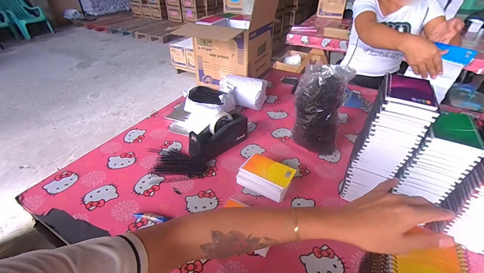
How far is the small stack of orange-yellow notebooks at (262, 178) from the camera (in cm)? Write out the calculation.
Edges: (240, 166), (288, 188)
True size ≈ 14.4 cm
Size in pixels = √((288 - 240)² + (188 - 166)²) = 53 px
Focal length ≈ 230 px
Depth = focal length · true size / size in pixels = 230 · 14.4 / 53 = 62.5 cm
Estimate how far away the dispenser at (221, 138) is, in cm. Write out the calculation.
Edges: (188, 152), (247, 120)
True size ≈ 21.7 cm
Size in pixels = √((247 - 188)² + (152 - 120)²) = 67 px
Depth = focal length · true size / size in pixels = 230 · 21.7 / 67 = 74.5 cm
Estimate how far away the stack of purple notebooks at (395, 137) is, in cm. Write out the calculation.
Edges: (408, 76), (351, 200)
True size ≈ 32.9 cm
Size in pixels = √((408 - 351)² + (200 - 76)²) = 136 px
Depth = focal length · true size / size in pixels = 230 · 32.9 / 136 = 55.6 cm
